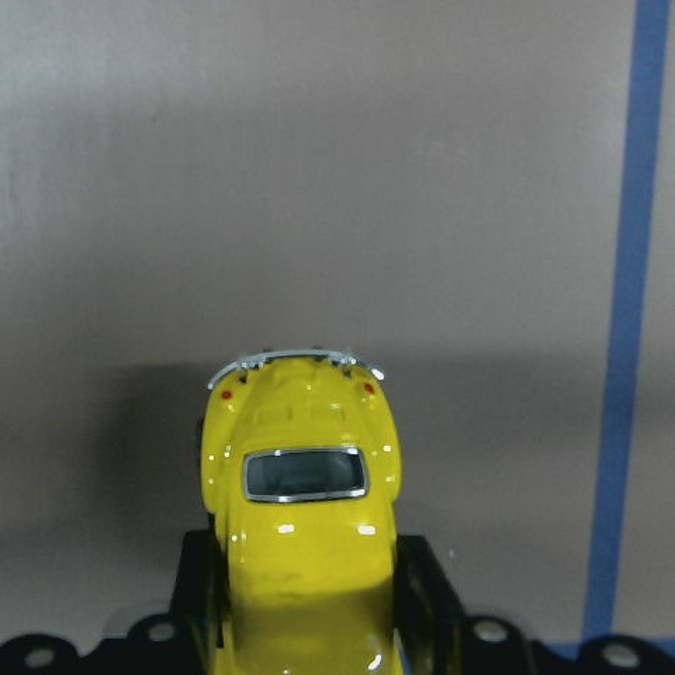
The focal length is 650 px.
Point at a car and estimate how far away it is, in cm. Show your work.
Position in the image: (300, 453)
Edges: (208, 511), (393, 511)
Span in the image = 393 - 208 = 185 px
Physical span ~ 4.1 cm
Depth = focal length * physical span / span in the image = 650 * 4.1 / 185 = 14.4 cm
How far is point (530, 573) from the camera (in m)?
0.224
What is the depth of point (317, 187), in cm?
19.3
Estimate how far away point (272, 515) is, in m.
0.137
